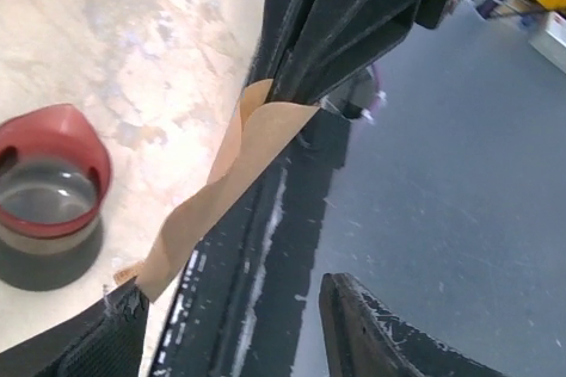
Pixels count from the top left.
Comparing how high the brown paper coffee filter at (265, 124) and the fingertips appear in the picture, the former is higher.
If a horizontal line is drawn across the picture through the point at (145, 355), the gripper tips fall above it.
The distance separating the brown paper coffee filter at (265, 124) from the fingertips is 6.2 centimeters.
